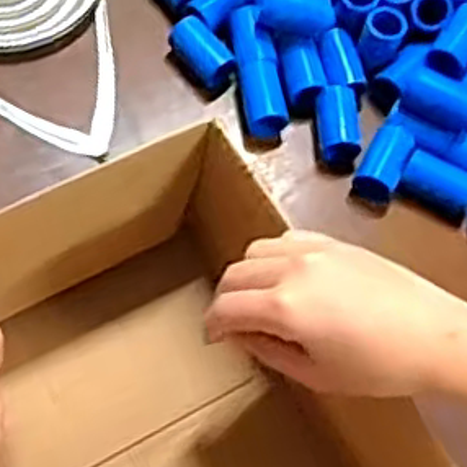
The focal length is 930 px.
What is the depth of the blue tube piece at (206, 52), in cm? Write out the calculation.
Endpoints: (172, 27), (229, 85)
True span: about 5.7 cm
Span in pixels = sqrt((229 - 172)^2 + (85 - 27)^2) = 81 px
Distance = focal length * true span / span in pixels = 930 * 5.7 / 81 = 65.4 cm
